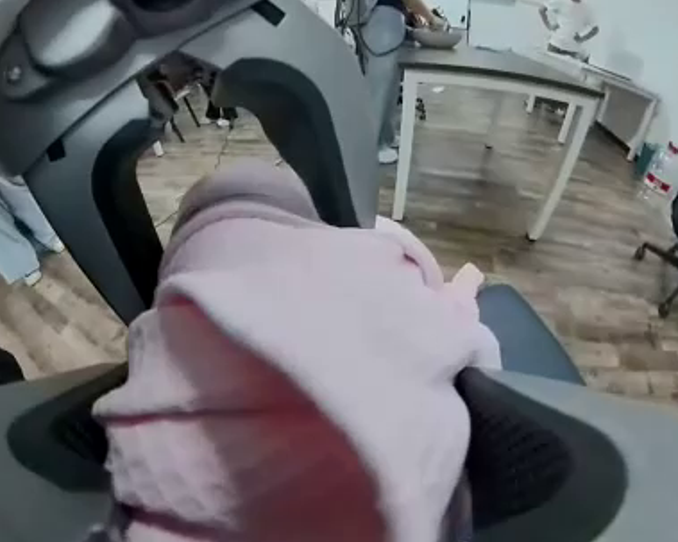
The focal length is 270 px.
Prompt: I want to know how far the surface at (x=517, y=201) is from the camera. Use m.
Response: approximately 1.45 m

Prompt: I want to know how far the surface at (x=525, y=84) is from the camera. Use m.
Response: approximately 0.75 m

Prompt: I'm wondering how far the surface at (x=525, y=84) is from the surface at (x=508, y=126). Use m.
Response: approximately 1.93 m

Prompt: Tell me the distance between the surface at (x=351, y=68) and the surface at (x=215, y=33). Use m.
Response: approximately 0.06 m

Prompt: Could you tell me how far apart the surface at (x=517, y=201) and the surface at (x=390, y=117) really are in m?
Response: approximately 0.93 m

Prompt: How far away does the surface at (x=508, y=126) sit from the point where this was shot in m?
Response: approximately 2.24 m

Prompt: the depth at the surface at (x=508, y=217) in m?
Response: approximately 1.35 m

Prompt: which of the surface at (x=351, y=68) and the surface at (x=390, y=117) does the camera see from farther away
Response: the surface at (x=390, y=117)

